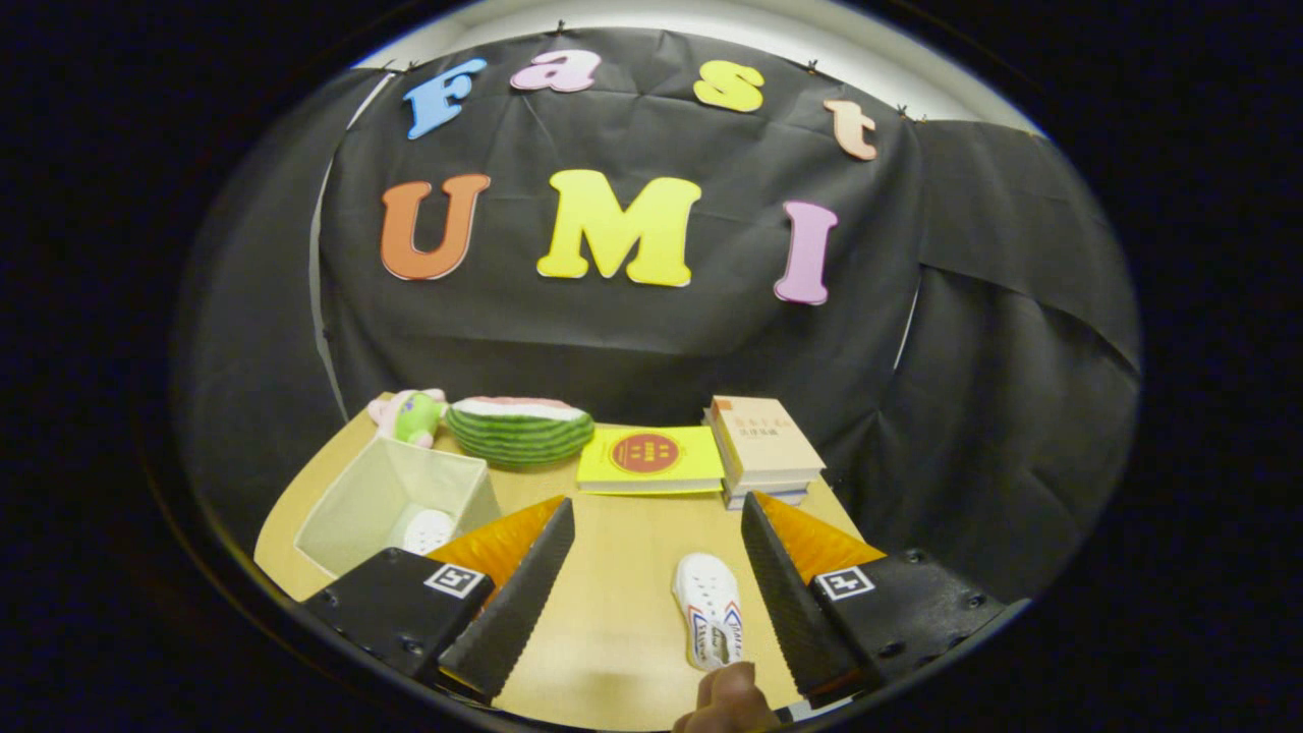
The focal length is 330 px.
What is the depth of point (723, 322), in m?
0.81
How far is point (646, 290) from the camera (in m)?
0.75
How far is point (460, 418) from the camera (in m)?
0.51
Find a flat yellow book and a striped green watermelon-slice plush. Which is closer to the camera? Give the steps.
Flat yellow book: at (649, 458), depth ≈ 60.0 cm
Striped green watermelon-slice plush: at (519, 428), depth ≈ 52.6 cm
Depths: 52.6 < 60.0
Answer: striped green watermelon-slice plush
